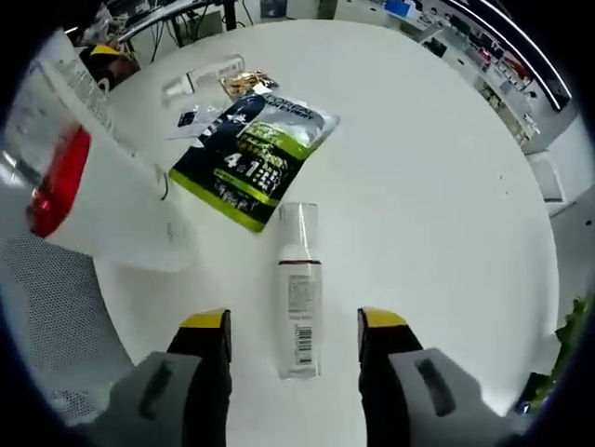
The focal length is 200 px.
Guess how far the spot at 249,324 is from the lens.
Its depth is about 13.0 cm.
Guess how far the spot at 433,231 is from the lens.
Its depth is about 16.4 cm.
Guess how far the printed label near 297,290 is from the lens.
Its depth is about 11.4 cm.
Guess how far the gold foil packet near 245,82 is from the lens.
Its depth is about 20.8 cm.
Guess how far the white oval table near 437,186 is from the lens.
Its depth is about 18.1 cm.
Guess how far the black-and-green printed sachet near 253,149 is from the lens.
Its depth is about 17.0 cm.
